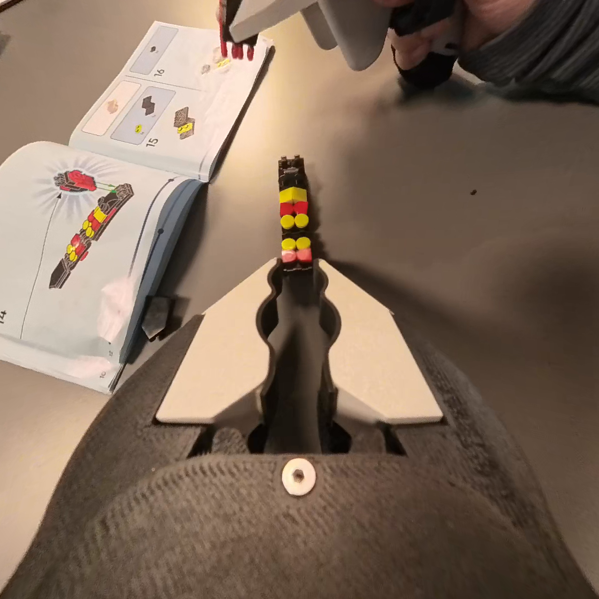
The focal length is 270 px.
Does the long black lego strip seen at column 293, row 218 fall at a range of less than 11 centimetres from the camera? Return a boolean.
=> false
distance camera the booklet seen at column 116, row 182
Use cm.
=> approx. 14.7 centimetres
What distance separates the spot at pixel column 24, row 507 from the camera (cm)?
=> approx. 13.0 centimetres
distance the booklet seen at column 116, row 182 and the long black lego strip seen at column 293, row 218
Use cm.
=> approx. 9.8 centimetres
